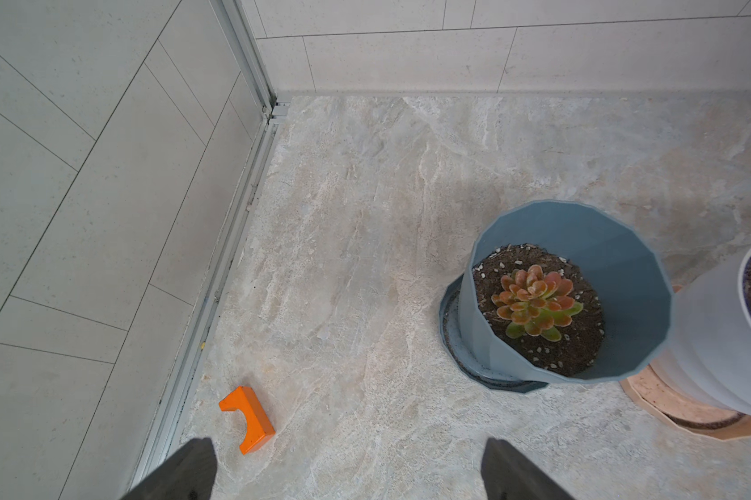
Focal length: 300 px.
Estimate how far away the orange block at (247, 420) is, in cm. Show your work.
Real size ≈ 6.1 cm
Edge pixels: (233, 391), (260, 446)
Size in pixels = √((260 - 233)² + (446 - 391)²) = 61 px
Distance = focal length · real size / size in pixels = 300 · 6.1 / 61 = 30.0 cm
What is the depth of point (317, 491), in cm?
30.9
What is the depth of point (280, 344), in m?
0.369
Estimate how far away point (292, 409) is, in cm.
34.0
